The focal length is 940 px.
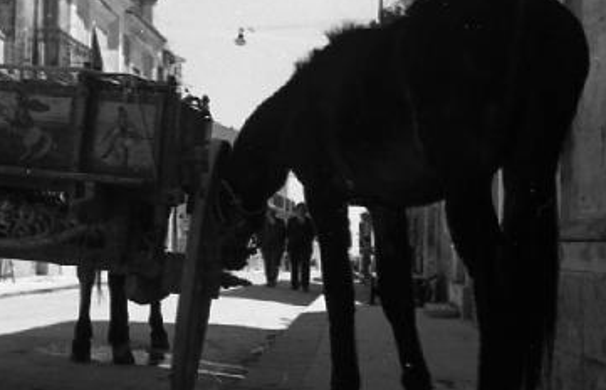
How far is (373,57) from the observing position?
13.0 feet

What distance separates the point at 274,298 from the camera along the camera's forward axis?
15.9m

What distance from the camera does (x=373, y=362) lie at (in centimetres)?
687

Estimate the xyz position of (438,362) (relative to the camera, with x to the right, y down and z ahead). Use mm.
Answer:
(1001, 1236, 7030)

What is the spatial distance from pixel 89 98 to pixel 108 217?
605 mm

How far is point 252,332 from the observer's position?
961 cm

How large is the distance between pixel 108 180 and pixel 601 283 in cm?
240

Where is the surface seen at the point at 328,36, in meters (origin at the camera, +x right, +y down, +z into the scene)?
(0.12, -0.75, 4.47)

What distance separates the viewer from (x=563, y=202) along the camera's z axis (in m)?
5.46

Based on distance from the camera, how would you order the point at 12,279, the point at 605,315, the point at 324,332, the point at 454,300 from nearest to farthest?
the point at 605,315 < the point at 324,332 < the point at 454,300 < the point at 12,279

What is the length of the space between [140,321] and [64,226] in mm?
5570

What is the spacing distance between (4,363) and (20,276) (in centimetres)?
1606

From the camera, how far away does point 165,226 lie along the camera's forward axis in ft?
15.8

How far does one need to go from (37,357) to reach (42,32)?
17.8m

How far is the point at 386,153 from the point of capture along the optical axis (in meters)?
3.98

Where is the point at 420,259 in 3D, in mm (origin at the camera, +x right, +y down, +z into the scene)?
(2319, 1285, 18856)

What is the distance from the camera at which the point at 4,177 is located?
15.7 feet

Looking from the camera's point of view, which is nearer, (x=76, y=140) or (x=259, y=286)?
(x=76, y=140)

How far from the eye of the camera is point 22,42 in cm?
2213

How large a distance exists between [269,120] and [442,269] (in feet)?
30.9

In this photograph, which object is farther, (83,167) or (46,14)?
(46,14)

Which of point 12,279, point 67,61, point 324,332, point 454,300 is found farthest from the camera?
point 67,61

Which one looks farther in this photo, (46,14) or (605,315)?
(46,14)
